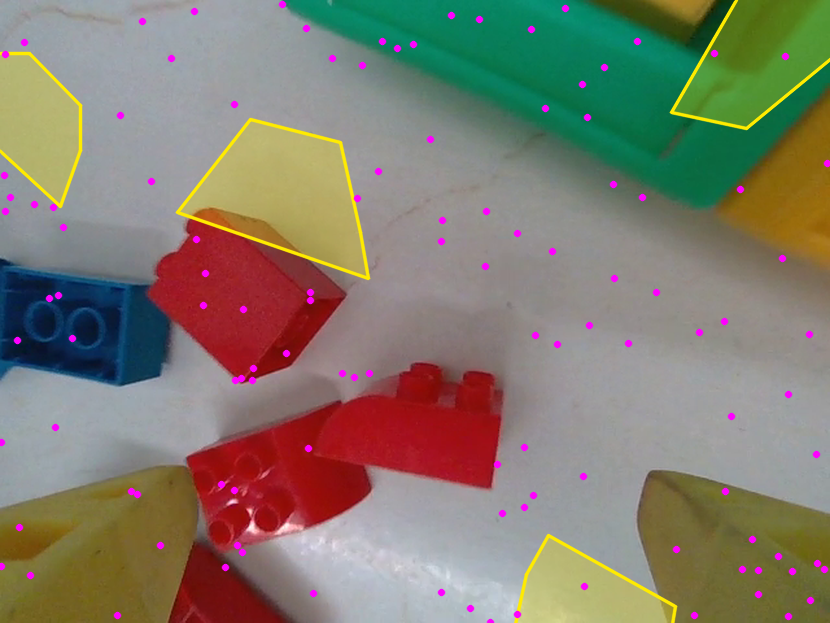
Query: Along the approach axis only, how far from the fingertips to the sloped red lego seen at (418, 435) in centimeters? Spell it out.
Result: three centimetres
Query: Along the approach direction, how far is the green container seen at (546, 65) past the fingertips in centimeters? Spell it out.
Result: six centimetres
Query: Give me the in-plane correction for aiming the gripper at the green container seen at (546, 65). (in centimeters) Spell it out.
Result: right three centimetres, up seven centimetres
